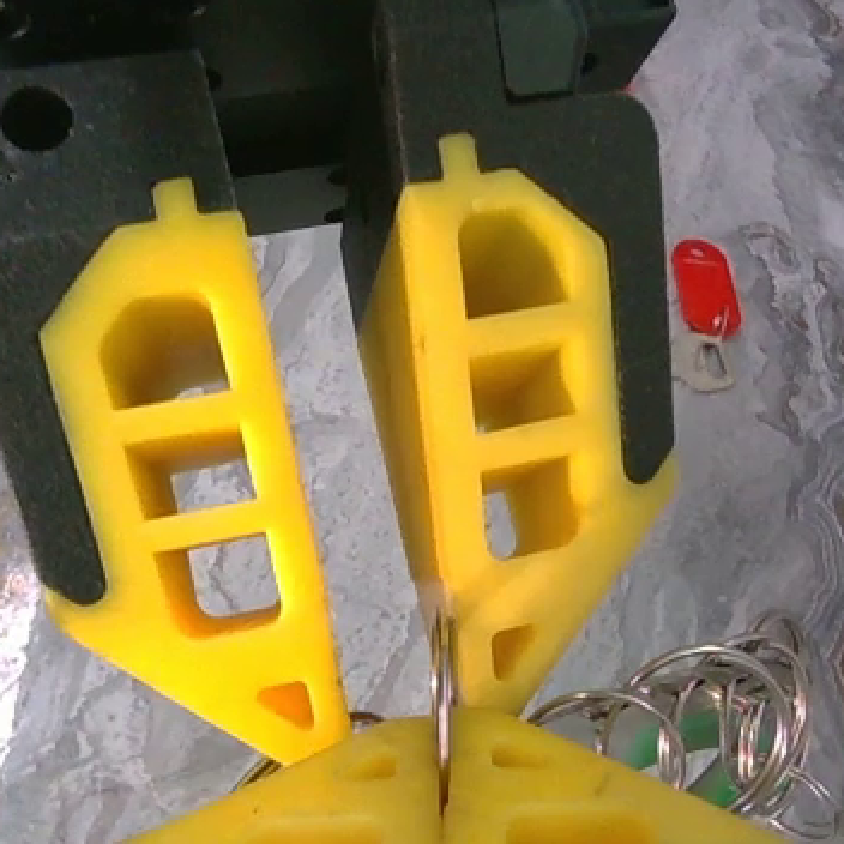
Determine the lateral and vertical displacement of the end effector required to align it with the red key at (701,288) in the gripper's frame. Right by 0.102 m and down by 0.038 m
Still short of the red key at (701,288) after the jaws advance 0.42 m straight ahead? No
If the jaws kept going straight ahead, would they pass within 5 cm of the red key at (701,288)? No
